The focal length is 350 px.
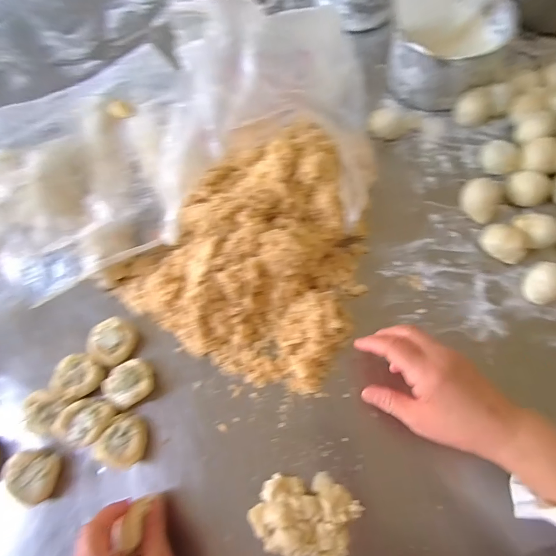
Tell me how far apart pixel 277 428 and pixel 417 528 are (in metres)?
0.253

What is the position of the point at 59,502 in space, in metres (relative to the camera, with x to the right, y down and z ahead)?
(-0.232, 0.241, 0.371)

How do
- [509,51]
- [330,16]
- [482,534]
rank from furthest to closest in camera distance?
[509,51] > [330,16] > [482,534]

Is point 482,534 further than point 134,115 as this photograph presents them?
No

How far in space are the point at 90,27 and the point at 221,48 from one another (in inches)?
17.25

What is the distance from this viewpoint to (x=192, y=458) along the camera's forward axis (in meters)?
0.371

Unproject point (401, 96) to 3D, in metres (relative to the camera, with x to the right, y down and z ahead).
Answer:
(0.184, -0.266, 0.535)

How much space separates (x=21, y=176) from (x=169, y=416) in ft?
1.206

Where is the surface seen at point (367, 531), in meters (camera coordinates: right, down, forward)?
(0.121, 0.340, 0.446)

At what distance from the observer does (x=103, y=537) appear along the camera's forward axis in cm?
30.4

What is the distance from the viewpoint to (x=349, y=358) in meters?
0.468

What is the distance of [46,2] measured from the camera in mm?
695

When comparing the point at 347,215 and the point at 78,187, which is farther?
the point at 78,187

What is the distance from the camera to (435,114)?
1.712ft

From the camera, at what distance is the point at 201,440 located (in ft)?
1.244

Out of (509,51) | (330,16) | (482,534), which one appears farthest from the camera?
(509,51)

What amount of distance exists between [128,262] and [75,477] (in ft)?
0.831

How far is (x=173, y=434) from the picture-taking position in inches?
15.17

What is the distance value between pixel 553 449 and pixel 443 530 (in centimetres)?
26.2

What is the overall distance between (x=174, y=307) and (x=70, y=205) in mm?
199

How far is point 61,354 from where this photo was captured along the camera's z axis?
435 millimetres

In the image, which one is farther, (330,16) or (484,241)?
(330,16)

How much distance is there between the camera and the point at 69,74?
61.6cm
